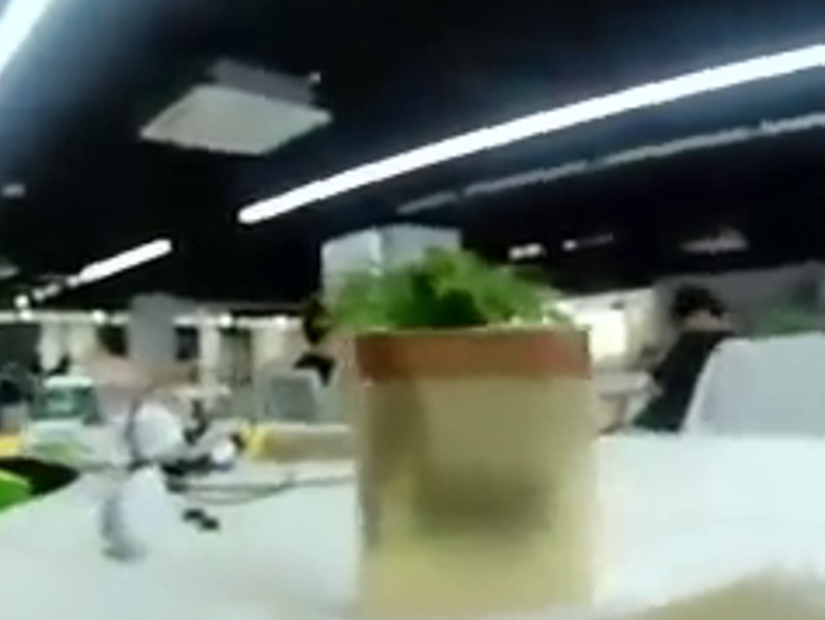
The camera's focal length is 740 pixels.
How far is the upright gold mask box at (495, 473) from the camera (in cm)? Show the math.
Physical span: about 12.7 cm
Endpoints: (361, 478), (598, 470)
Span in pixels = sqrt((598 - 361)^2 + (478 - 470)^2) = 237 px
Depth = focal length * physical span / span in pixels = 740 * 12.7 / 237 = 39.7 cm
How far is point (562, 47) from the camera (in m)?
3.884
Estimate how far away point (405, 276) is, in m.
1.062
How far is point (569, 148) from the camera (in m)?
5.117
